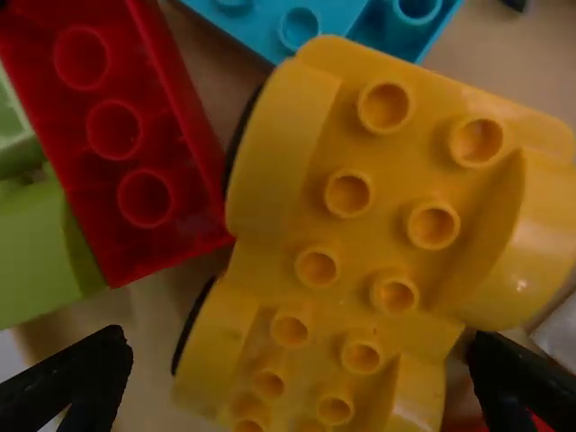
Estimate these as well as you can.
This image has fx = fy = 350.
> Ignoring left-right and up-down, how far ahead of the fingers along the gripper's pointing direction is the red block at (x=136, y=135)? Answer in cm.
1.0 cm.
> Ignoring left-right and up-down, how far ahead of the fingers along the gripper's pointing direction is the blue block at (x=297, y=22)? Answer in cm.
1.2 cm.
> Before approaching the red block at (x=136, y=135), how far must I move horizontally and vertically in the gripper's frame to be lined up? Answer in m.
Left 0.037 m, up 0.055 m.
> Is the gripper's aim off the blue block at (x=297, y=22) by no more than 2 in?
No.
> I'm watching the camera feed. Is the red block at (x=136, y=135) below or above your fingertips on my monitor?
Above.
